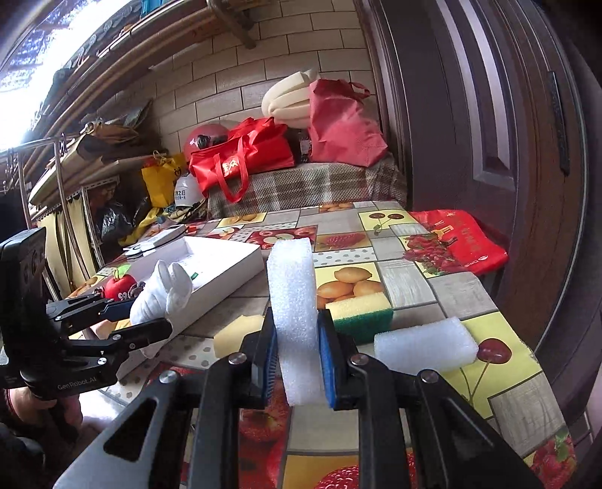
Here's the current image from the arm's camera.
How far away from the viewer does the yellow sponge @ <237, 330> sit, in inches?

around 8.0 inches

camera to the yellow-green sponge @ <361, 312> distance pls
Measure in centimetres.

around 19.6 centimetres

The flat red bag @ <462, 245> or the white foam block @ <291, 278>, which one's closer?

the white foam block

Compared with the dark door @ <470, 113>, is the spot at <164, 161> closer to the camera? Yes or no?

no

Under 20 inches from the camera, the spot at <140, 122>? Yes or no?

no

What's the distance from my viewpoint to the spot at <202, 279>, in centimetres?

around 38.1 centimetres

